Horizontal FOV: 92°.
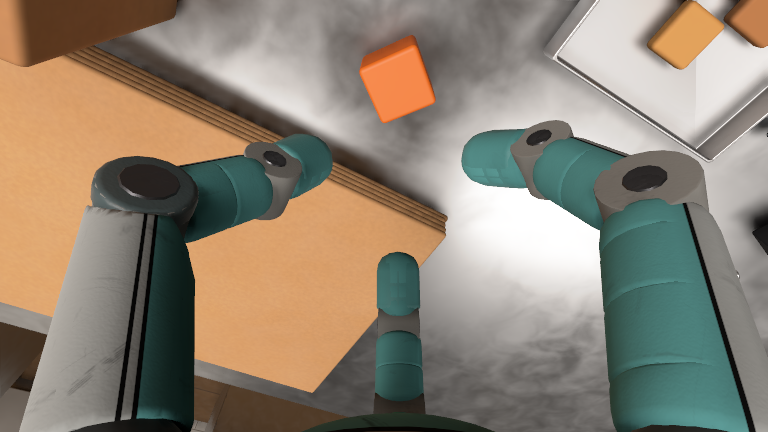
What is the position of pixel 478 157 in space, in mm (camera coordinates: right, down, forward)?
(36, -22, 140)

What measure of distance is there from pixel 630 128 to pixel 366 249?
11.50 inches

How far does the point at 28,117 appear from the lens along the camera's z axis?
1.068 feet

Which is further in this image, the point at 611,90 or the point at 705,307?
the point at 611,90

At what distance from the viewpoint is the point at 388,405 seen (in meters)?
0.154

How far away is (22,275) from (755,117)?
79.5cm

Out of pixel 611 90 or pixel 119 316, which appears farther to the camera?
pixel 611 90

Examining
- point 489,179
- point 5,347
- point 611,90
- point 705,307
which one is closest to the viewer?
point 705,307

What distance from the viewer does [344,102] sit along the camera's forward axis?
1.155 ft

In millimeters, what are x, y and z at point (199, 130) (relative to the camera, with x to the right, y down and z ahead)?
(-165, -76, 329)

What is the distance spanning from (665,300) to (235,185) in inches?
4.10

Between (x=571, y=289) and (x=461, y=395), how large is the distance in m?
0.302

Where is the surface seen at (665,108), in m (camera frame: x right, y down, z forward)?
(0.264, -0.101, 0.346)

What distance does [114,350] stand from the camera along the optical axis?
0.060 meters

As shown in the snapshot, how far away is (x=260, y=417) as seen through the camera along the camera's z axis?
1.957m

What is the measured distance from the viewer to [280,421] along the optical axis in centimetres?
199.0

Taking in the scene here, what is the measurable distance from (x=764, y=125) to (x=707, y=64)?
0.102 metres

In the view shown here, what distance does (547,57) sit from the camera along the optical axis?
1.064 ft

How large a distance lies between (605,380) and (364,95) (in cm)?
62.2

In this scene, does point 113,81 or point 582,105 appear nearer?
point 113,81

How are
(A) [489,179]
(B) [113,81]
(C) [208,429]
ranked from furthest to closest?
(C) [208,429] > (B) [113,81] > (A) [489,179]

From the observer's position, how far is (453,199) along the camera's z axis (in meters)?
0.415

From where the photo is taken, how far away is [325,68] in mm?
334
